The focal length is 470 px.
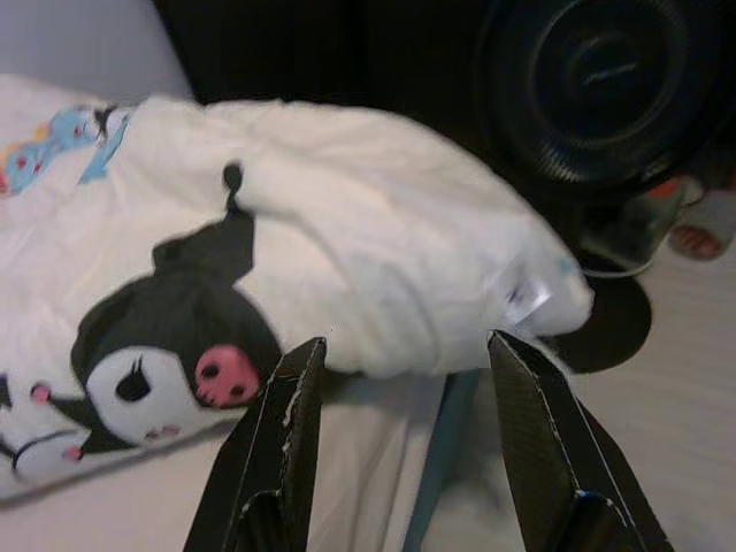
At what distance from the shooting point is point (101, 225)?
0.338m

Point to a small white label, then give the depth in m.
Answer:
[528, 294], 0.307 m

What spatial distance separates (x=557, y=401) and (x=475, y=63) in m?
0.598

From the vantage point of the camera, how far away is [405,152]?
0.456 metres

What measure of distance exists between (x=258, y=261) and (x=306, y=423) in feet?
0.658

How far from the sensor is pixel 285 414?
82 mm

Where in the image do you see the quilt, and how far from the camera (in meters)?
(346, 254), 0.275 meters

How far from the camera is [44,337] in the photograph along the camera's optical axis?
0.275m

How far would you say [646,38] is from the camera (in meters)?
0.585

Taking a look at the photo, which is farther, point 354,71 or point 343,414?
point 354,71

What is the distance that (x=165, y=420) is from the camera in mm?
287

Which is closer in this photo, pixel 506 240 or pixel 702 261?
pixel 506 240

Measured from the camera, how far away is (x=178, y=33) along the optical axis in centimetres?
103.2

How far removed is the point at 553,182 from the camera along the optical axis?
65.5 cm

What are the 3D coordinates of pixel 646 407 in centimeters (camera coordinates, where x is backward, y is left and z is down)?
(-78.6, -46.2, 22.1)

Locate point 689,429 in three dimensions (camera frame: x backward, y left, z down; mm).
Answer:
(-760, -516, 249)

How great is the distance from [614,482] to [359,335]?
0.708 feet

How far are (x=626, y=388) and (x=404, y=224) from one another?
0.706 metres
